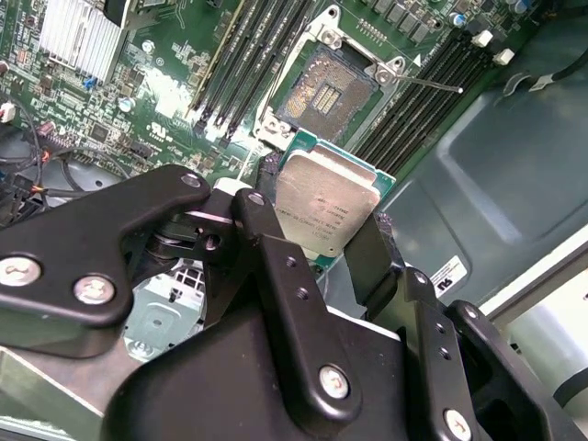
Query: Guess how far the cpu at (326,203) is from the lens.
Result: 0.148 m.
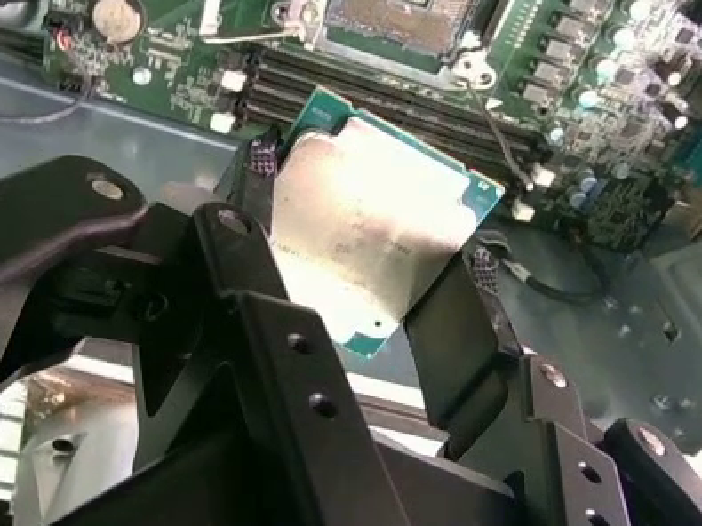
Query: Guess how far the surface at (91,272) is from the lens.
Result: 0.101 m.
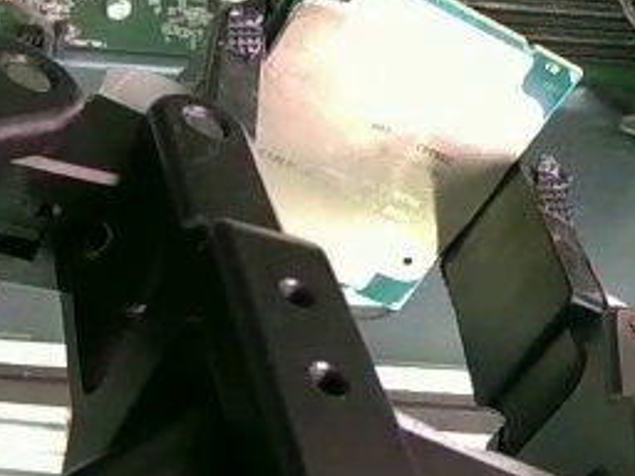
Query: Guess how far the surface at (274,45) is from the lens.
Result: 0.142 m.
